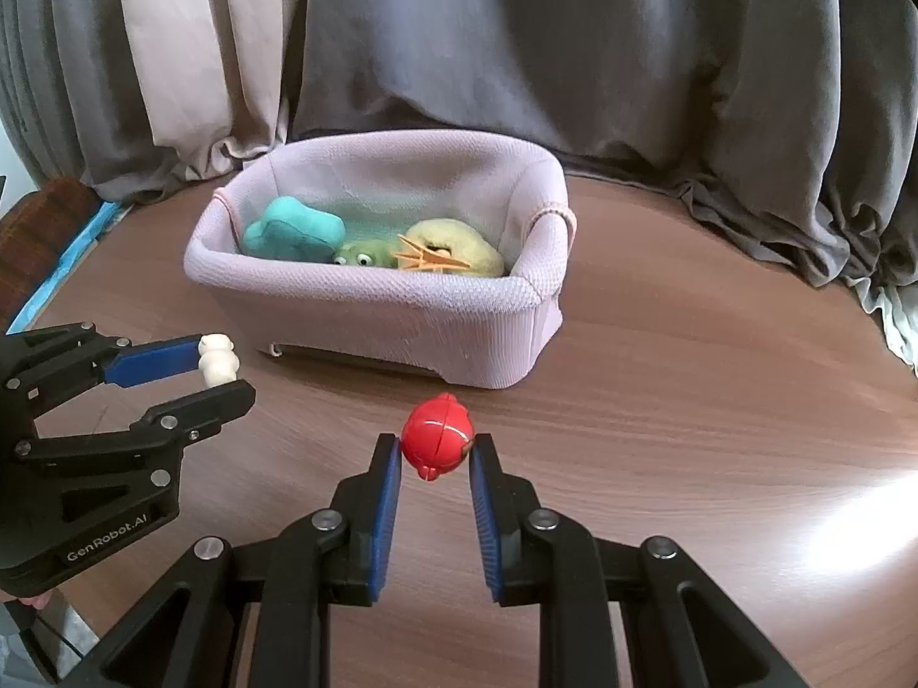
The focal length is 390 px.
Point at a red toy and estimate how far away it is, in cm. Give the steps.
Pixel: (436, 435)
Edges: (419, 404), (454, 469)
Apparent size = sqrt((454 - 419)^2 + (469 - 404)^2) = 74 px
Real size: about 2.1 cm
Depth = focal length * real size / apparent size = 390 * 2.1 / 74 = 11.1 cm
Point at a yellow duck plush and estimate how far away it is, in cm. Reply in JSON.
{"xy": [453, 244], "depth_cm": 21.3}
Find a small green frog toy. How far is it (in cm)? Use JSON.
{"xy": [361, 253], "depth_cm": 25.8}
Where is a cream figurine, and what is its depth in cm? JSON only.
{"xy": [216, 359], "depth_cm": 15.9}
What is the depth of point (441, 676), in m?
0.14
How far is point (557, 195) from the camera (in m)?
0.19
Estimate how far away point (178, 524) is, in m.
0.20
